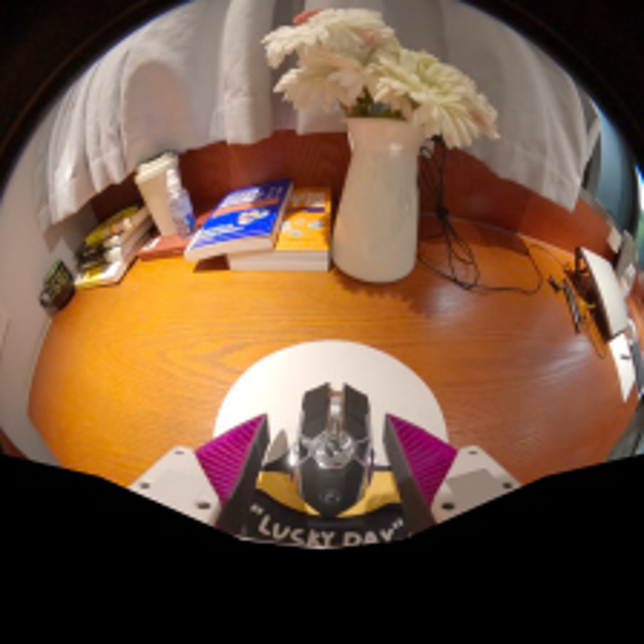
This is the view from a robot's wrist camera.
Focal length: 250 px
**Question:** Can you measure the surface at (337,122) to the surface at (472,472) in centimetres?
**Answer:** Roughly 41.6 centimeters.

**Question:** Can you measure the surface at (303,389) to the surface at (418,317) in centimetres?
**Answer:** Roughly 17.0 centimeters.

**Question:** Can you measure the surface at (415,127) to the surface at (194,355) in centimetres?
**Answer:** Roughly 34.7 centimeters.

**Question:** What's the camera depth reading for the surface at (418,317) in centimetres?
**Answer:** Roughly 30.6 centimeters.

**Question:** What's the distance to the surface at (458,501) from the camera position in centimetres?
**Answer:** Roughly 6.0 centimeters.

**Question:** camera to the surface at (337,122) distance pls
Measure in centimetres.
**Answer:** Roughly 28.4 centimeters.

